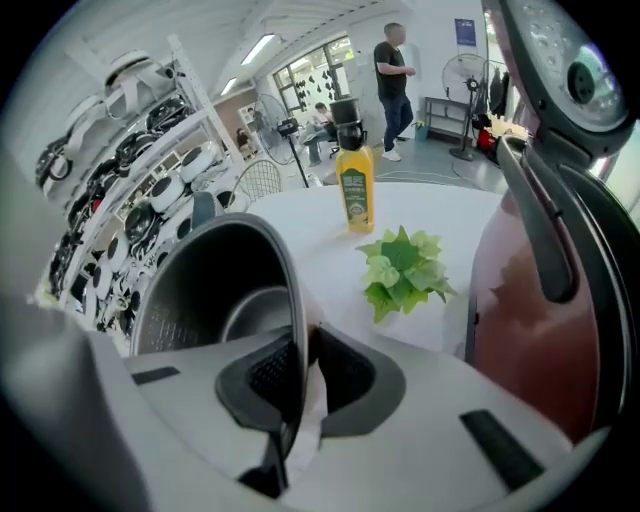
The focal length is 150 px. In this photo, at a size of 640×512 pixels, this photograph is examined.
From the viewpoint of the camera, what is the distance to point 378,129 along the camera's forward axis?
2.48 meters

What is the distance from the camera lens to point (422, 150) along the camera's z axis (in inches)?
70.78

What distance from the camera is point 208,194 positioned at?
0.50m

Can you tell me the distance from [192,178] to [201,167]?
0.310 feet

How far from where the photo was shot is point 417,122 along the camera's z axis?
180.4 centimetres

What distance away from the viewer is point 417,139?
201.8 centimetres

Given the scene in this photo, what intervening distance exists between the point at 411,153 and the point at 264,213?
2.42 metres

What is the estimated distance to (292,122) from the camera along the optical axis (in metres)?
1.24

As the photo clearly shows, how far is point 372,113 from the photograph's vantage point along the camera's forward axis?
2.27 metres

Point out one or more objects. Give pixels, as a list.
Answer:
- small green plant [405, 269]

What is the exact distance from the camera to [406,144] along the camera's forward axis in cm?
203.4

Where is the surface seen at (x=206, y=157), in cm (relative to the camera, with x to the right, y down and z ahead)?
(-76.6, -60.8, 75.3)

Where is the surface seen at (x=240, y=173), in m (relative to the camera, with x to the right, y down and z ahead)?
(-0.587, -0.544, 0.933)
